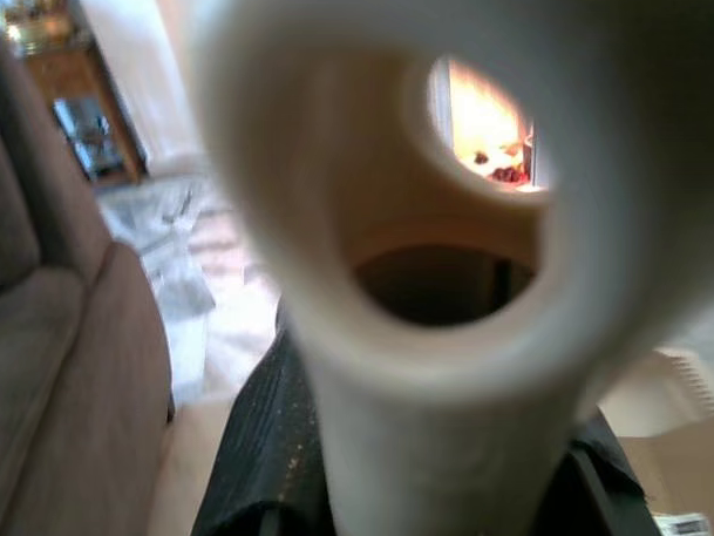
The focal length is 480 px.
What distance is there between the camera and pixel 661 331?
0.199 feet

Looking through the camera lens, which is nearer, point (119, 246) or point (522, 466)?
point (522, 466)

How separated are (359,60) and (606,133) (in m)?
0.031

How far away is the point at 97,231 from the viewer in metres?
0.865

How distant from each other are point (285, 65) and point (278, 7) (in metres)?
0.011

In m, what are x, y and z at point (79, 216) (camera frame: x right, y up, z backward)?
(-0.491, 0.091, -0.842)

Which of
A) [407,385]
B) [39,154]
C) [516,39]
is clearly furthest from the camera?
[39,154]

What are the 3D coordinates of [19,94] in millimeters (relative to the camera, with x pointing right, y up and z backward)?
(-569, 293, -805)

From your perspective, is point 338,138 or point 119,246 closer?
point 338,138

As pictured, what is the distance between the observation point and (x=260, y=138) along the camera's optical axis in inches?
2.38

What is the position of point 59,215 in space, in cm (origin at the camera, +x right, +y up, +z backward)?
(-51.3, 9.1, -82.2)

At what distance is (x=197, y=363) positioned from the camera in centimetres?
115.7

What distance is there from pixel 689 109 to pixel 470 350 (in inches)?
1.51

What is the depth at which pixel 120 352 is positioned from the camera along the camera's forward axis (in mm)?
811

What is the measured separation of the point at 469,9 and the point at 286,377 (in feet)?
0.226

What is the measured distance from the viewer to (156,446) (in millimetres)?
866

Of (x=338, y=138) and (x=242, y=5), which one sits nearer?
(x=338, y=138)

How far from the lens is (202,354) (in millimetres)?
1178

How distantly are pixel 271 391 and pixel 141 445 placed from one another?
2.824 feet

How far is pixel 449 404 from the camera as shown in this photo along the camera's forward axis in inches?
1.97

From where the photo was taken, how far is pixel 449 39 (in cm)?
6.2

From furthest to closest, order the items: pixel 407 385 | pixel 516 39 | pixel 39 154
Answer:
pixel 39 154, pixel 516 39, pixel 407 385
